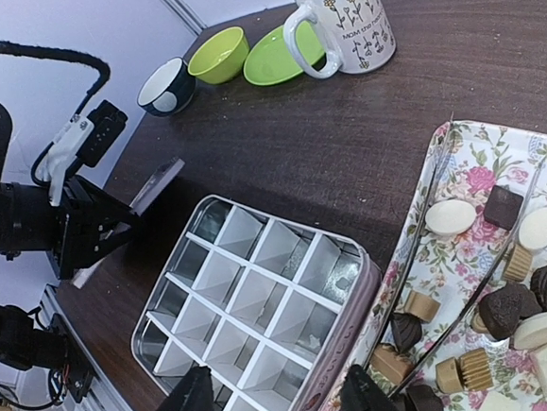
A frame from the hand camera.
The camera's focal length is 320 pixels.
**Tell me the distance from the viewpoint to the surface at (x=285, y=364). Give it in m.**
Close to 0.242 meters.

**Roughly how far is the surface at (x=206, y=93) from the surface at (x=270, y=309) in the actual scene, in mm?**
My estimate is 400 millimeters.

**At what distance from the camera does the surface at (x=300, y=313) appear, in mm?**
Depth: 242 millimeters.

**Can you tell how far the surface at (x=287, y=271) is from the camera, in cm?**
28.6 centimeters or so.

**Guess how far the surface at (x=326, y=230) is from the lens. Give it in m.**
0.292 meters from the camera.

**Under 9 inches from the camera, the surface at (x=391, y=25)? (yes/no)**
no

